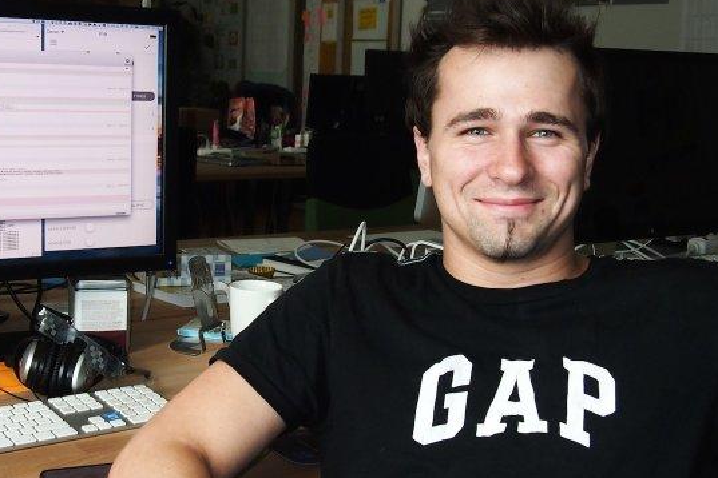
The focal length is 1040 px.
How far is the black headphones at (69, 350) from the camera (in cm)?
139.4
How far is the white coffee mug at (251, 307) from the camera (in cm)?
153.4
